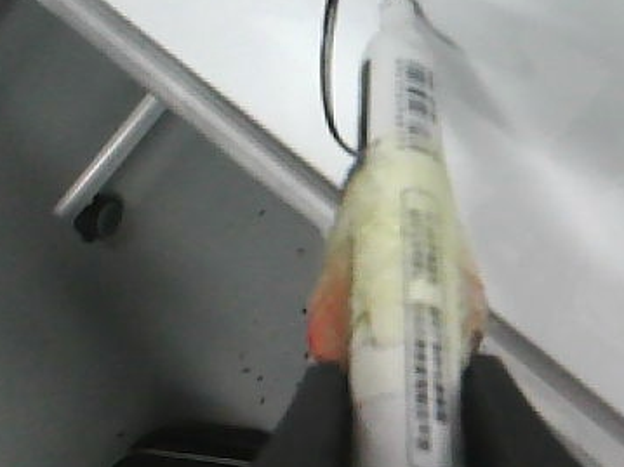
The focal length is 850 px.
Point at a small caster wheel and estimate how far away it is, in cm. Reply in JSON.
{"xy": [98, 221], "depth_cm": 114.5}
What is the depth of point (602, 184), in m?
0.17
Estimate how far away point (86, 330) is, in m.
1.15
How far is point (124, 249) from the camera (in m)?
1.16
